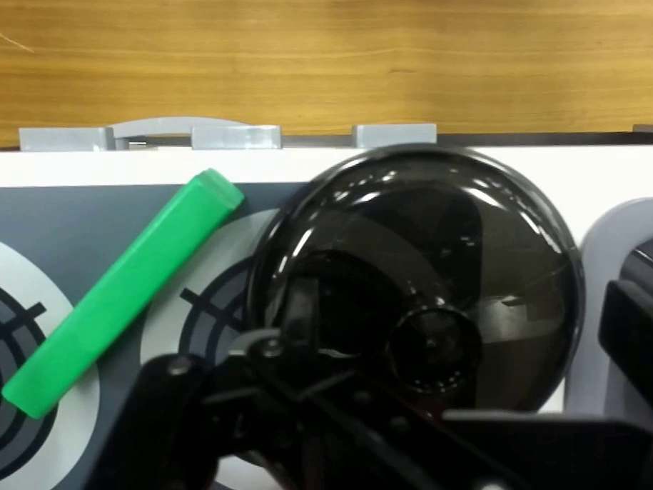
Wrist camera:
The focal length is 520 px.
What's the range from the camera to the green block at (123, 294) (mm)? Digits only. 162
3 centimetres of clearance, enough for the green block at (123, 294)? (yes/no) yes
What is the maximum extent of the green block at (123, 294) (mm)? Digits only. 95
